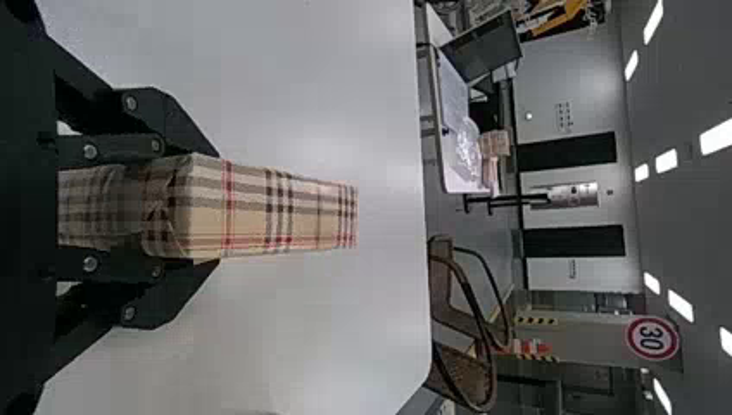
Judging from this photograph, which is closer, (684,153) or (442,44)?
(442,44)

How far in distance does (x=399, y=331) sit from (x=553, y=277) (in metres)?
9.868

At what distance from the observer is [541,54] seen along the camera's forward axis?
916.6 cm

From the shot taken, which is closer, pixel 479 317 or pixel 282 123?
pixel 282 123

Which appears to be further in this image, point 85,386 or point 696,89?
point 696,89

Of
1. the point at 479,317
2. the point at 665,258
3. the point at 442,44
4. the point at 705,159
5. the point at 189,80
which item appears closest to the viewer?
the point at 189,80

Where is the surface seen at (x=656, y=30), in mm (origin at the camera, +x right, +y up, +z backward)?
(4716, 2904, -6154)

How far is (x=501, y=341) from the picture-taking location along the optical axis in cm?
181.1

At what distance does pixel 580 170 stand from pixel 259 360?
10.151 metres

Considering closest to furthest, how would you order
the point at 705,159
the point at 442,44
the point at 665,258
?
the point at 442,44 → the point at 705,159 → the point at 665,258

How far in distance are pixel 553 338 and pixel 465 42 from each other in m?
7.488

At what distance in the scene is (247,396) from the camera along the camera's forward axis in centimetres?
26.5

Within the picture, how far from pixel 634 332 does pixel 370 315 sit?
15.237 feet

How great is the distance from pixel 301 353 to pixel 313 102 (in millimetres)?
229

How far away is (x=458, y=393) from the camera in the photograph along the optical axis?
112.9 cm

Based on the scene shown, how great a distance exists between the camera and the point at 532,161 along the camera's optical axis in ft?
30.951

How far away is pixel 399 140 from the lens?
0.545 metres

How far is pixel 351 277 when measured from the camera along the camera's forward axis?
0.400m

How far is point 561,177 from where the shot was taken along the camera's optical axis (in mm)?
9161

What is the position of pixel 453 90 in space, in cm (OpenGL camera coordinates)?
(27.8, 39.4, -128.3)

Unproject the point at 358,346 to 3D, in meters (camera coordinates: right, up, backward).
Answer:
(-0.015, -0.151, -0.402)

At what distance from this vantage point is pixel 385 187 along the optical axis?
1.616 feet

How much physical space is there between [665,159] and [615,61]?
3.686 metres
